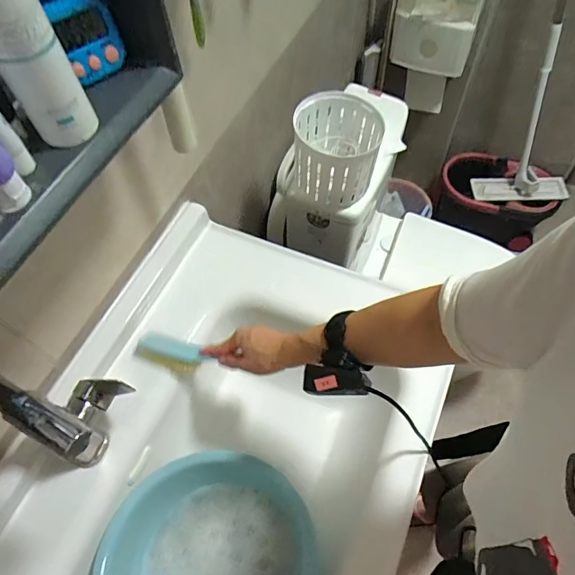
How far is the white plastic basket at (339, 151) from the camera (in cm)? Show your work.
Edges: (336, 91), (336, 211)
Physical span ≈ 22.2 cm
Apparent span = 211 - 91 = 120 px
Focal length ≈ 430 px
Distance from the camera = focal length · physical span / apparent span = 430 · 22.2 / 120 = 79.5 cm
